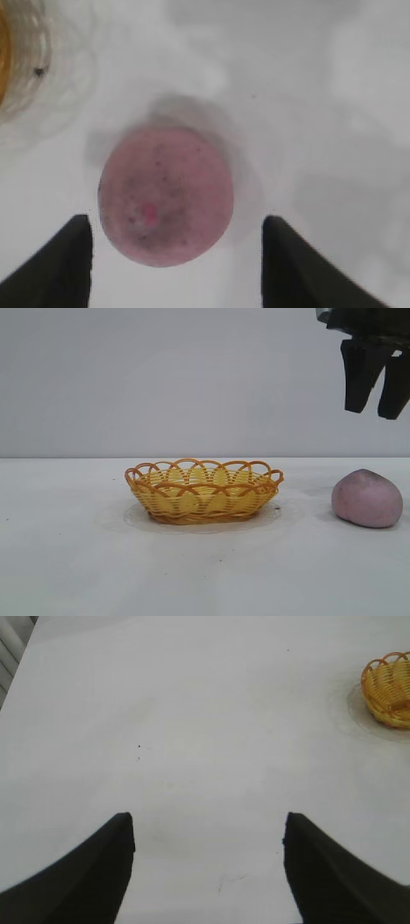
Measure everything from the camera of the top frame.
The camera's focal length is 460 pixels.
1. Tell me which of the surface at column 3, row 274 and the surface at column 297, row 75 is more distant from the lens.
surface at column 3, row 274
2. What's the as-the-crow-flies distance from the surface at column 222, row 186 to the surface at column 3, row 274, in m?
0.147
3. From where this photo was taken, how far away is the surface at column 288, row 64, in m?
0.226
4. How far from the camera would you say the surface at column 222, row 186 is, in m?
0.232
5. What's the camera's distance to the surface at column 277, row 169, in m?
0.238
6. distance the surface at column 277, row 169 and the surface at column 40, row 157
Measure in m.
0.130
